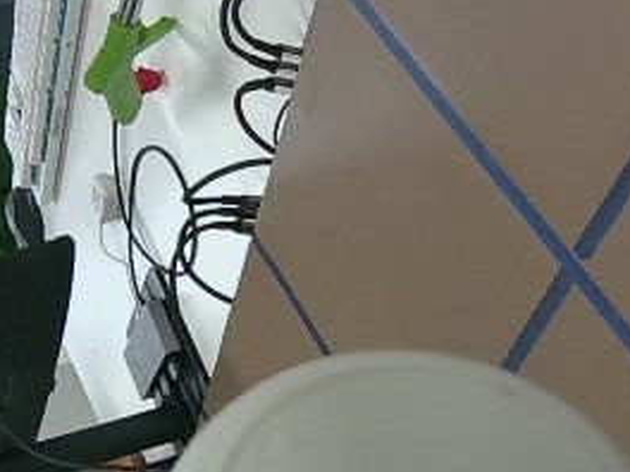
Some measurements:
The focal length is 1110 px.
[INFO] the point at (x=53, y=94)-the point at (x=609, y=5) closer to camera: the point at (x=609, y=5)
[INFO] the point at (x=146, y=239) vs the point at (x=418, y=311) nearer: the point at (x=418, y=311)
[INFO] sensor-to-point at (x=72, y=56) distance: 4 feet
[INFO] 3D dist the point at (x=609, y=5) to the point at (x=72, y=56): 3 feet
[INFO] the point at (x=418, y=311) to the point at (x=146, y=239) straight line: 2 feet
